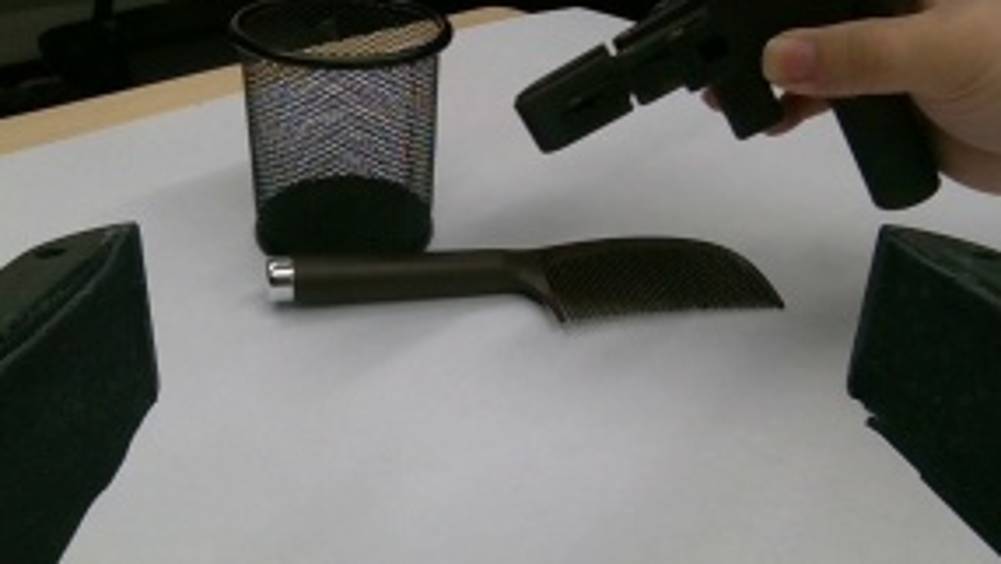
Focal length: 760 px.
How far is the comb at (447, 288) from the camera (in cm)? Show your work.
True size ~ 21.2 cm
Endpoints: (279, 298), (758, 272)
Size in the image = sqrt((758 - 279)**2 + (298 - 272)**2) = 480 px
Distance from the camera = focal length * true size / size in the image = 760 * 21.2 / 480 = 33.6 cm
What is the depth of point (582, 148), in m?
0.455
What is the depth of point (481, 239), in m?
0.364
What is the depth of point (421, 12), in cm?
33.3
